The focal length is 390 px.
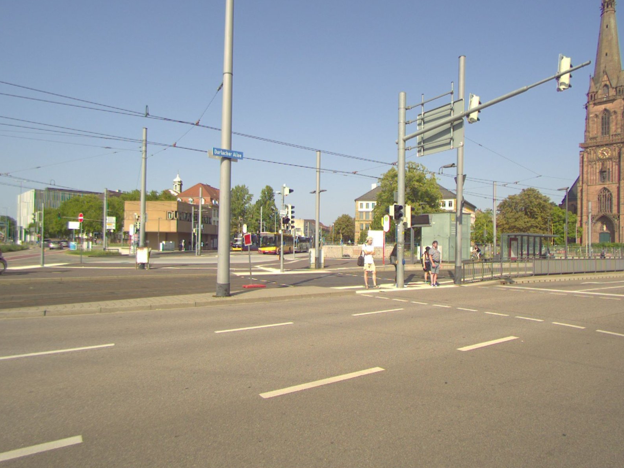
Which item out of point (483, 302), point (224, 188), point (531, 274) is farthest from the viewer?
point (531, 274)

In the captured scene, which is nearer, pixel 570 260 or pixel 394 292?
pixel 394 292

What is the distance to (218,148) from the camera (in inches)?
405

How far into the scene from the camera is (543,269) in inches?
788

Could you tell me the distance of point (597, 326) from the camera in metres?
6.72

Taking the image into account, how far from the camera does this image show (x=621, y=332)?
250 inches

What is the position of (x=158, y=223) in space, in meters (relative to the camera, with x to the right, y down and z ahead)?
(-24.19, -1.54, 61.15)

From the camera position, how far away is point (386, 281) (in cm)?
1567

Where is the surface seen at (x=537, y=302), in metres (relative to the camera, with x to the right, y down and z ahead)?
(5.54, 1.62, 9.47)

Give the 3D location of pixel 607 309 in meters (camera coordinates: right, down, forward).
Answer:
(6.46, 1.59, 8.43)

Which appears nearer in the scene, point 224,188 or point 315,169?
point 224,188

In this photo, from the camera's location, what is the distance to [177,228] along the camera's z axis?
6132cm

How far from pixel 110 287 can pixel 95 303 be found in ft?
15.3

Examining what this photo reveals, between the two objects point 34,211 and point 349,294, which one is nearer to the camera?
point 349,294

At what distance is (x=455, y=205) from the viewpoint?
15978 mm

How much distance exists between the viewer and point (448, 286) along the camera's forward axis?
45.0 ft

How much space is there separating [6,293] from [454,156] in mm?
16039

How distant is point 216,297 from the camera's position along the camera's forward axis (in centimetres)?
969

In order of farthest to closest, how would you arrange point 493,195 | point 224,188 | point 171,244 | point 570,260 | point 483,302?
1. point 171,244
2. point 493,195
3. point 570,260
4. point 224,188
5. point 483,302

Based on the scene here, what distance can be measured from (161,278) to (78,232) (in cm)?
1321

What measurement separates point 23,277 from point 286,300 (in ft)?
37.8

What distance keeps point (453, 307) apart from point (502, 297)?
9.94 ft

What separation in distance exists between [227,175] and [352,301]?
4711 millimetres
